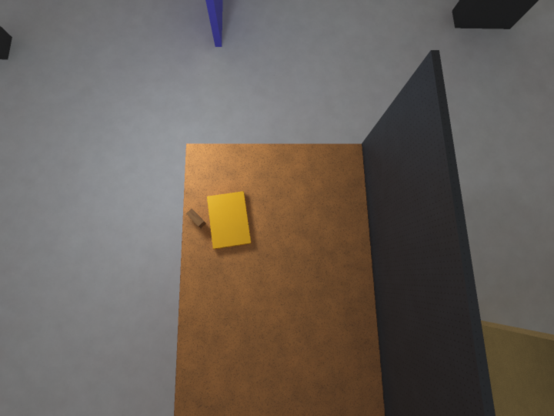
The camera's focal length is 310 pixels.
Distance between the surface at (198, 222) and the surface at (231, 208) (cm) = 12.0 centimetres
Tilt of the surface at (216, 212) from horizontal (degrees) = 0°
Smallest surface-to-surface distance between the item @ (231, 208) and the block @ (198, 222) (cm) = 1.6 centimetres
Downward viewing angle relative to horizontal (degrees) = 77°
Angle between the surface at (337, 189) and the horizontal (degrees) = 0°
